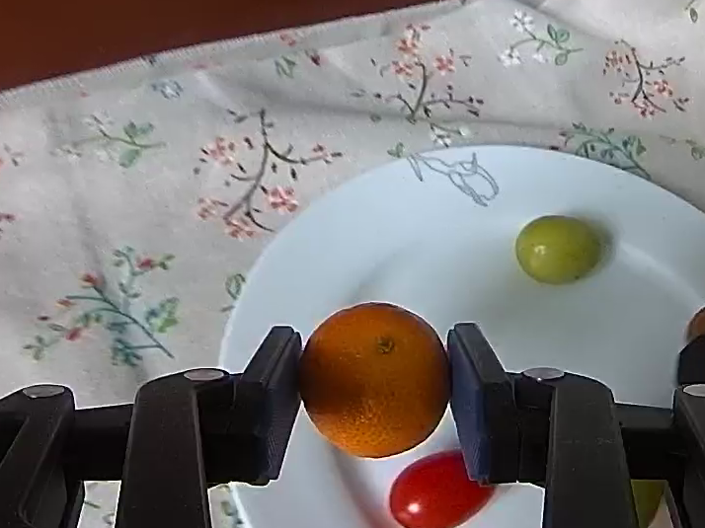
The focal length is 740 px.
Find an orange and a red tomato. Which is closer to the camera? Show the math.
Orange: pixel (375, 368), depth: about 13.8 cm
Red tomato: pixel (435, 496), depth: about 17.4 cm
Comparison: 13.8 < 17.4
Answer: orange
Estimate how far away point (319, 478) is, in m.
0.184
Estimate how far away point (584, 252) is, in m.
0.240
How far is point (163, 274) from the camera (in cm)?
23.4
